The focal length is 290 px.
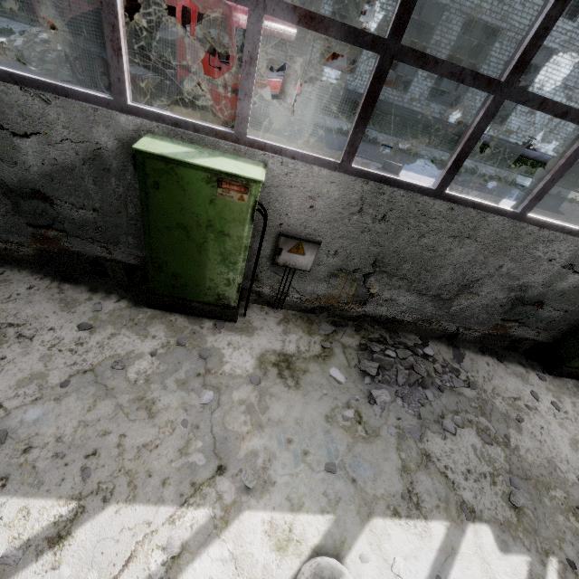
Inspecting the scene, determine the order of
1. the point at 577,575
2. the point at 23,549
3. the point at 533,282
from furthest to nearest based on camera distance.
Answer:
1. the point at 533,282
2. the point at 577,575
3. the point at 23,549

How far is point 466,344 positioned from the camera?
594 cm

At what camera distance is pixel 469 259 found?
451cm

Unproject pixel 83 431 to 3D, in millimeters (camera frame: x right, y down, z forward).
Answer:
(-2290, 1585, 3221)

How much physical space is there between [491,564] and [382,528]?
1.33m

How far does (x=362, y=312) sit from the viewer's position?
211 inches

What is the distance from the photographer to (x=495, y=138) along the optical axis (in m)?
21.2

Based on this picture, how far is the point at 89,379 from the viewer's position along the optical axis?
3619mm

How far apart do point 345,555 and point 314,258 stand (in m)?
3.57

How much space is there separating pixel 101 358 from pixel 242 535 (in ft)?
8.91

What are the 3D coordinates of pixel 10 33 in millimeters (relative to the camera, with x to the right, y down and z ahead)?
(-12623, -11600, 13094)

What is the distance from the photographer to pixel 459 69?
2912 millimetres

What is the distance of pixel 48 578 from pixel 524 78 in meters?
37.5

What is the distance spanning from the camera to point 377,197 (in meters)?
3.82

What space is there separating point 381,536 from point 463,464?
5.52 feet

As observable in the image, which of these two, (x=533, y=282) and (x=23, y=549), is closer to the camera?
(x=23, y=549)

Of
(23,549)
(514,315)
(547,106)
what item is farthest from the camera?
(514,315)

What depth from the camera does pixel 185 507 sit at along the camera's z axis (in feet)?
9.80

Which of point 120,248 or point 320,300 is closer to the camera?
point 120,248

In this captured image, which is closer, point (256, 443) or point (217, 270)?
point (256, 443)

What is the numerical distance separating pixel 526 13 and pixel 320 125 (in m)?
17.8

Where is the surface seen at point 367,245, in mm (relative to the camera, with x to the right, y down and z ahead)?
(1173, -658, 4340)

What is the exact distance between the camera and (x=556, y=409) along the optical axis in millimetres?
5277
